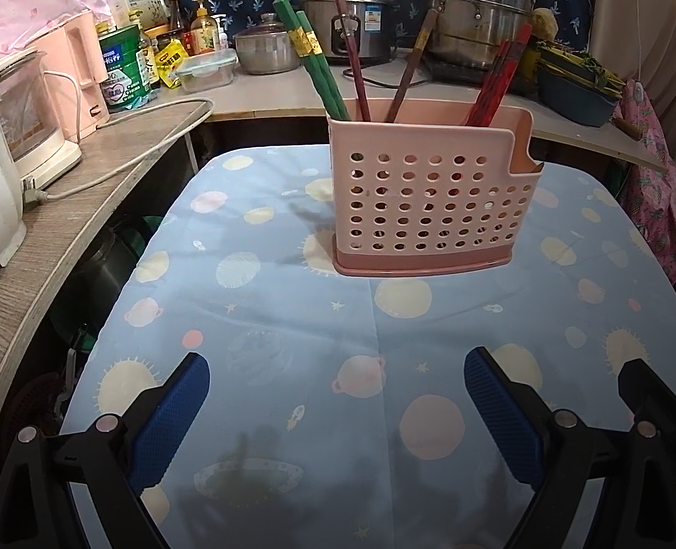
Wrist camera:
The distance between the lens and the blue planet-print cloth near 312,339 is 26.2 centimetres.
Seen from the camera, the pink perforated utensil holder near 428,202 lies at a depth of 24.7 centimetres.
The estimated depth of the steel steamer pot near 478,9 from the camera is 48.2 centimetres.
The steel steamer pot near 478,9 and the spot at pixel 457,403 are 73.6 centimetres apart.
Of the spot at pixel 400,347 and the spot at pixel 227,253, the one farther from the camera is the spot at pixel 227,253.
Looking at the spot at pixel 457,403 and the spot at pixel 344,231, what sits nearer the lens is the spot at pixel 457,403.
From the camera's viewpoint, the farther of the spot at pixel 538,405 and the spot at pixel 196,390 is the spot at pixel 196,390.
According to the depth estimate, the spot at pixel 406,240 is 27.8 centimetres from the camera.
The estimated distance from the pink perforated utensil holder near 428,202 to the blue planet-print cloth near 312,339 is 14.2 centimetres.
